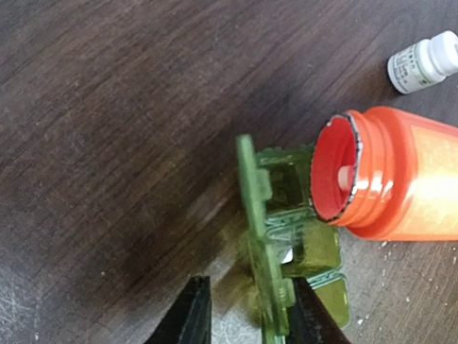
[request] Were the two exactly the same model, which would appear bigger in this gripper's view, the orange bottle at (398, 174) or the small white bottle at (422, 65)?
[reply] the orange bottle
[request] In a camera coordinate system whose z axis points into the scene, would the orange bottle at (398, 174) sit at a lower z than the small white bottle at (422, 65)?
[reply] yes
